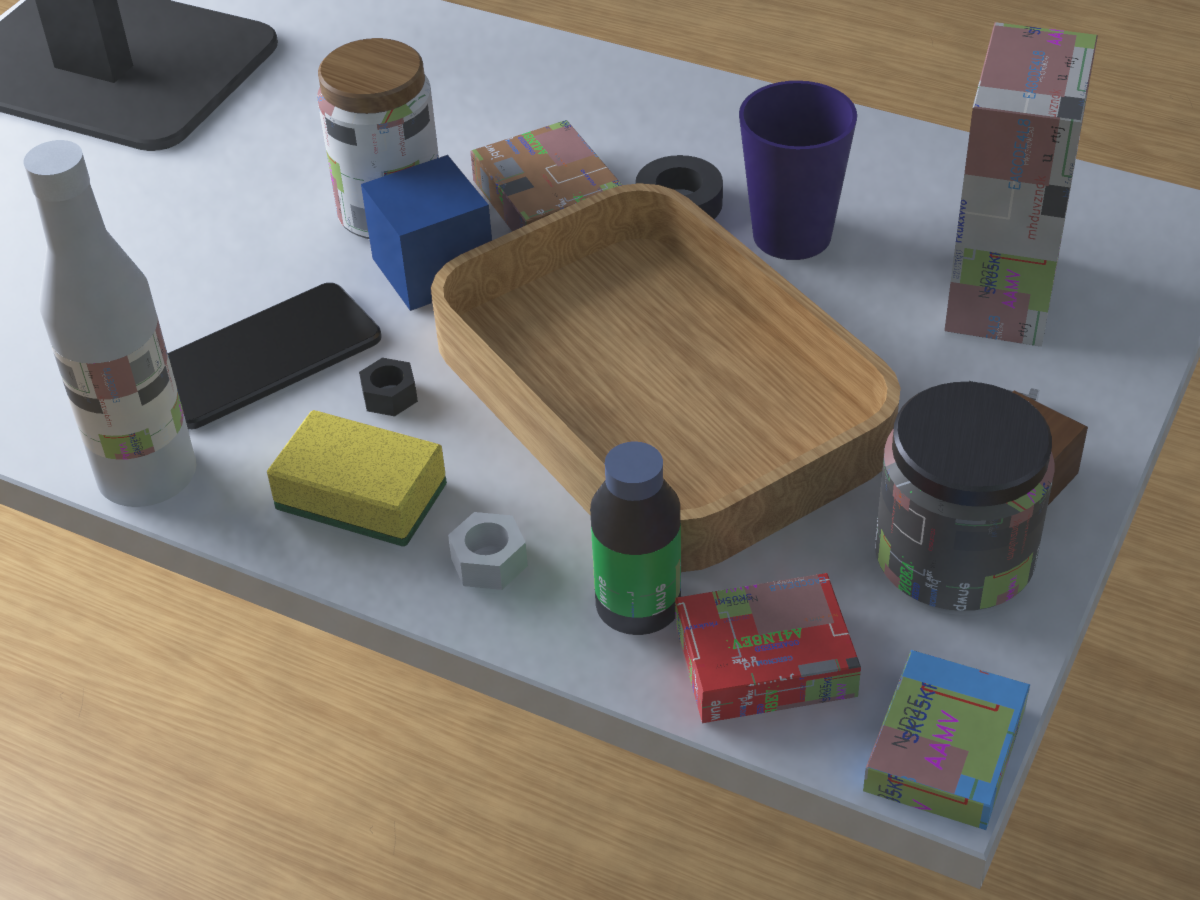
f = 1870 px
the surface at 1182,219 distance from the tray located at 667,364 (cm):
37.5
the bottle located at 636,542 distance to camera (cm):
96.7
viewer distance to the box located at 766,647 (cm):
97.7
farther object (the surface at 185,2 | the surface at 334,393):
surface at 185,2
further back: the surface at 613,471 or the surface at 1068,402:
surface at 1068,402
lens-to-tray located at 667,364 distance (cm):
116.9
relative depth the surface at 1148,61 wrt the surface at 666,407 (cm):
144.5
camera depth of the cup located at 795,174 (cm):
118.0
